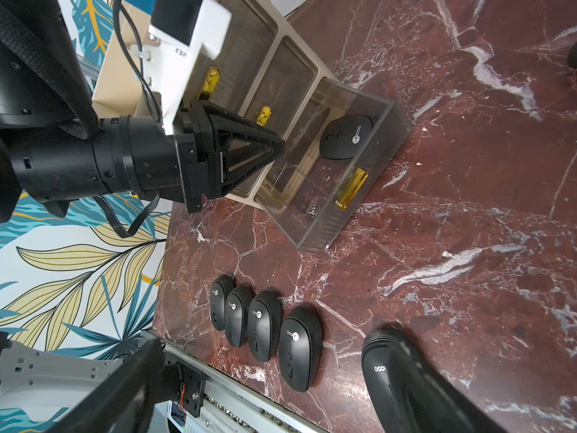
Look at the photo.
The straight-line distance between the gripper tips and the mice at (265, 305) is 29.5 cm.
The dark grey mouse at (221, 286) is located 39.6 cm from the end effector's fingertips.
